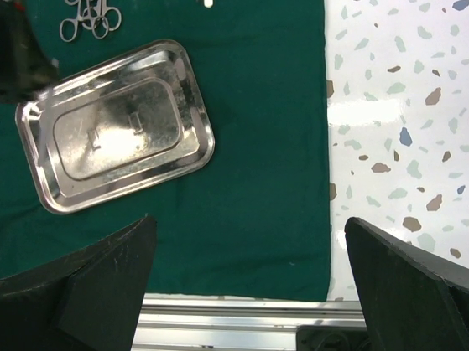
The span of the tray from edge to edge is 165 millimeters.
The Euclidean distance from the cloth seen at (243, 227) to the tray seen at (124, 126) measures 196 millimeters.
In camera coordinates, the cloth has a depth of 399 millimeters.
